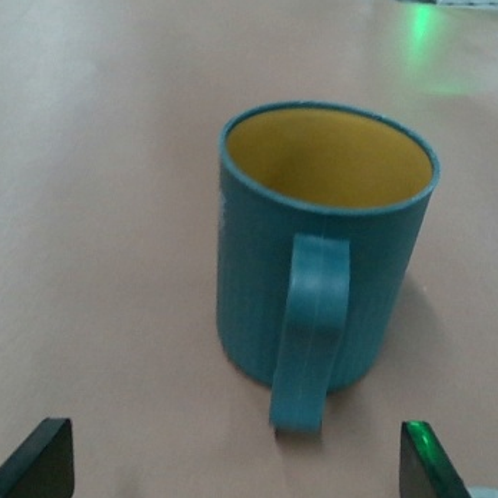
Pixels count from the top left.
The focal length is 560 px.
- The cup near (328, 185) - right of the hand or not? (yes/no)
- Yes
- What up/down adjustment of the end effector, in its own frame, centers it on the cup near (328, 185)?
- Up by 0.071 m
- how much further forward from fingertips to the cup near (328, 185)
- 0.083 m
